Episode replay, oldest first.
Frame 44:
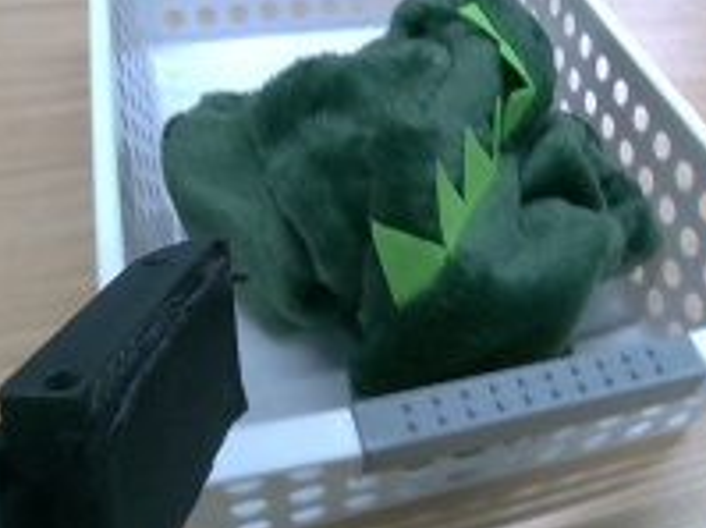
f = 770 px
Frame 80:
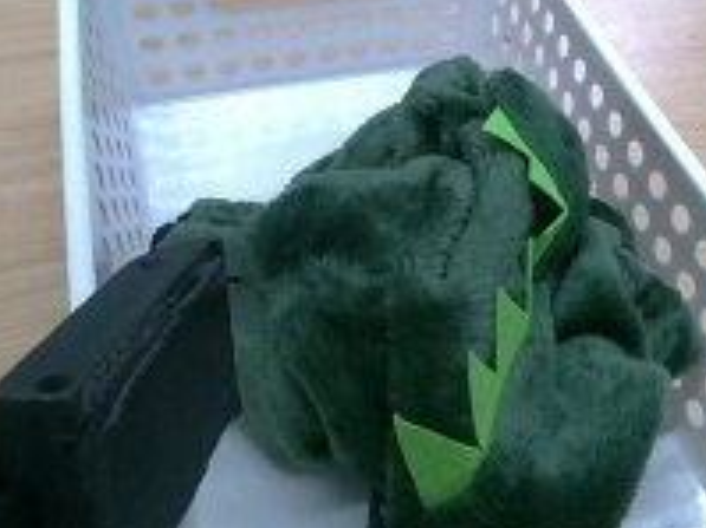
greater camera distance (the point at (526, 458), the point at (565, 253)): the point at (565, 253)
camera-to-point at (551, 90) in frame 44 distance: 225 millimetres
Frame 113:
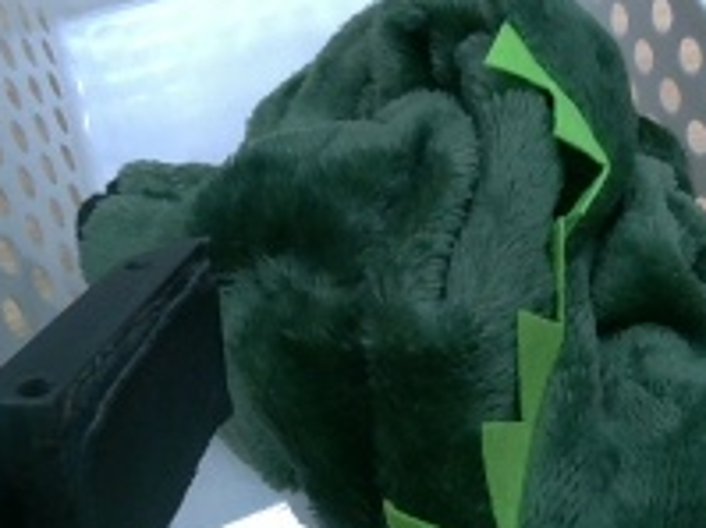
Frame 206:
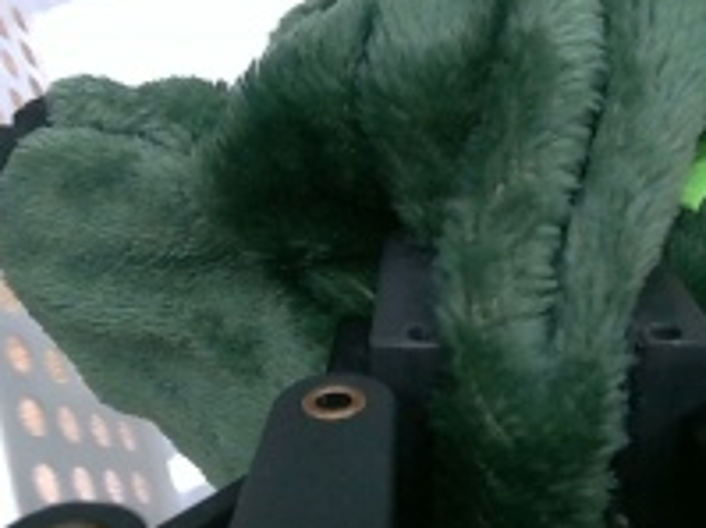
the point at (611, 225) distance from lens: 67 millimetres
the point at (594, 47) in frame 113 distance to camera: 146 millimetres
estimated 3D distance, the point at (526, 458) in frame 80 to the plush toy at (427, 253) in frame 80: 49 millimetres
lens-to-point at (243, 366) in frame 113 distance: 145 millimetres
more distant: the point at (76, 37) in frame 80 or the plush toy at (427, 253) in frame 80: the point at (76, 37) in frame 80
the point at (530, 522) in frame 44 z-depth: 221 millimetres
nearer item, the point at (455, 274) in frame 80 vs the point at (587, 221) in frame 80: the point at (455, 274) in frame 80
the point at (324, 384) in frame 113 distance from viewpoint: 132 millimetres
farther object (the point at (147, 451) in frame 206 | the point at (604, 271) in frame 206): the point at (147, 451) in frame 206
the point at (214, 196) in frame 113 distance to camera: 152 millimetres
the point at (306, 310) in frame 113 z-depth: 135 millimetres
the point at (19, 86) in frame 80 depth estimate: 342 millimetres
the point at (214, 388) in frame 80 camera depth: 95 millimetres
